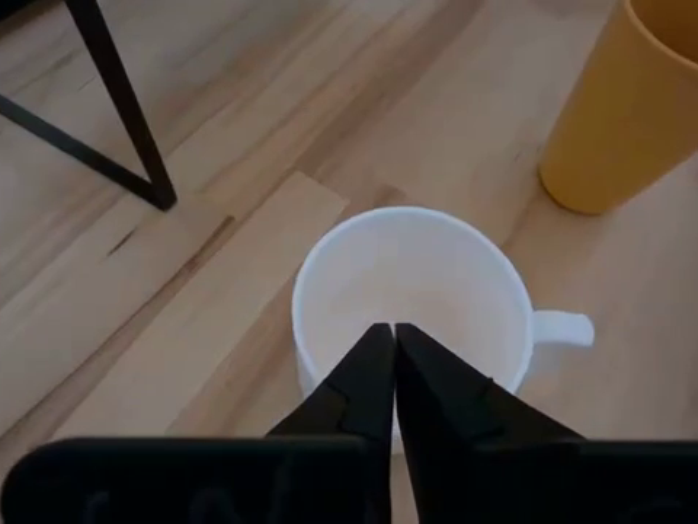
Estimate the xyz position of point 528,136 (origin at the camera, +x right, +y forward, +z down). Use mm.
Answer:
(129, 338, -91)

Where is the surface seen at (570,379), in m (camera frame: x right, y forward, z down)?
(0.123, 0.257, 0.065)

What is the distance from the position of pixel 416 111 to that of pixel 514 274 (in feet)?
0.65

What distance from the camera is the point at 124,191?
288mm

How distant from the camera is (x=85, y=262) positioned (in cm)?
26.5

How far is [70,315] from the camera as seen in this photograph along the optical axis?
0.821 feet

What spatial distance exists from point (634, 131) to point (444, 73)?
0.543 feet

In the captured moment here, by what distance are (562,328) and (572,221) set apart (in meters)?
0.15

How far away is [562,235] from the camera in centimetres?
30.0

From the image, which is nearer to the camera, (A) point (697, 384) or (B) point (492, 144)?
(A) point (697, 384)

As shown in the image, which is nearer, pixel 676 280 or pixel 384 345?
pixel 384 345

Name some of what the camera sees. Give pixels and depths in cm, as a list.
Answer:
- mug (412, 304): 21.8 cm

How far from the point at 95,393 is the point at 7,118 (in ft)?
0.65

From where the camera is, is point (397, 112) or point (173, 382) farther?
point (397, 112)

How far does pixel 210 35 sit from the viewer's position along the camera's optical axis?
357mm

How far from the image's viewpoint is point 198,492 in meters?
0.04

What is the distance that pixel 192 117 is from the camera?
1.048ft

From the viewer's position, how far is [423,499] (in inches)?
3.10
